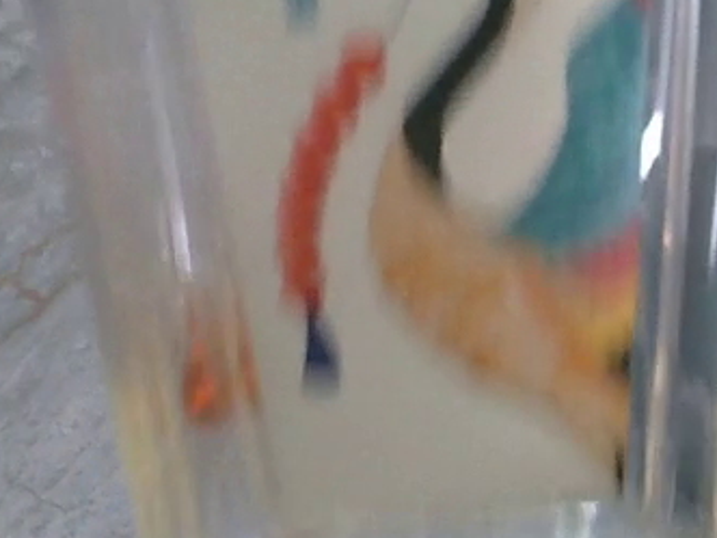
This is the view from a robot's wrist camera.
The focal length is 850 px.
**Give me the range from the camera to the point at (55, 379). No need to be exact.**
28 centimeters

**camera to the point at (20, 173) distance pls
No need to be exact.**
30 centimeters

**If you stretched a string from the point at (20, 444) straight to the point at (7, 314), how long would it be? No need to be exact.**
4 centimeters

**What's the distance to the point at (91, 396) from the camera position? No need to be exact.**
29 centimeters

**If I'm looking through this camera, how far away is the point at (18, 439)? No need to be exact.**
27 centimeters

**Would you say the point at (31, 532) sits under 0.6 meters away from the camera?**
yes

